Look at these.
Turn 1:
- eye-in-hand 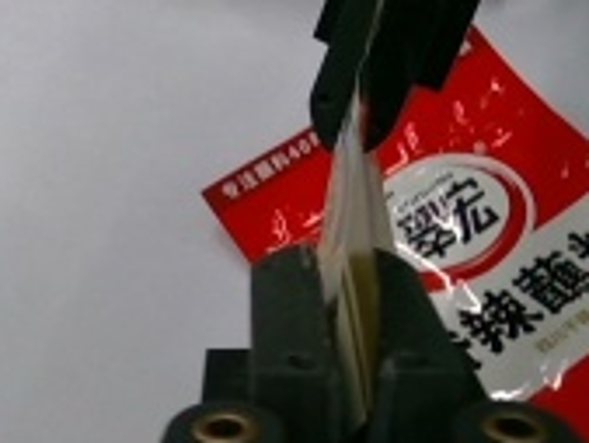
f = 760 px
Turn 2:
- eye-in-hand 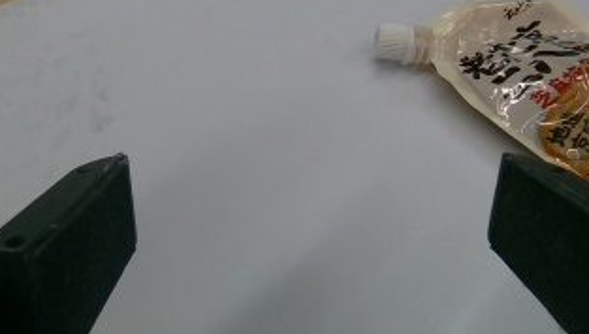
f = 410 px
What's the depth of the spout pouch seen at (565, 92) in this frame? I'd say 17.5 centimetres.
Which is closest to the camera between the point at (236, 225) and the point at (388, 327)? The point at (388, 327).
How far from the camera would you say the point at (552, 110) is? 17.3 centimetres, roughly.
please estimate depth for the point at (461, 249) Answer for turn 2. Roughly 15.5 centimetres.
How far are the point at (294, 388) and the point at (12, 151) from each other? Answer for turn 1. About 35.6 centimetres.
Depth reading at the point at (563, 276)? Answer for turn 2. I'd say 7.7 centimetres.
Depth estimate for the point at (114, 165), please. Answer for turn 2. 8.6 centimetres from the camera.
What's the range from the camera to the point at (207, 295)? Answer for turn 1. 33.1 centimetres, roughly.
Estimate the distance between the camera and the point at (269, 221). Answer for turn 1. Around 33.8 centimetres.
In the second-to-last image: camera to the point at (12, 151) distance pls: 39.6 centimetres, roughly.
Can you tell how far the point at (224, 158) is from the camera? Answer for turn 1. Looks like 37.5 centimetres.
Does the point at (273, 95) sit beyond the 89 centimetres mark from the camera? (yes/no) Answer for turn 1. No
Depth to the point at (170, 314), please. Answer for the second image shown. Approximately 15.1 centimetres.
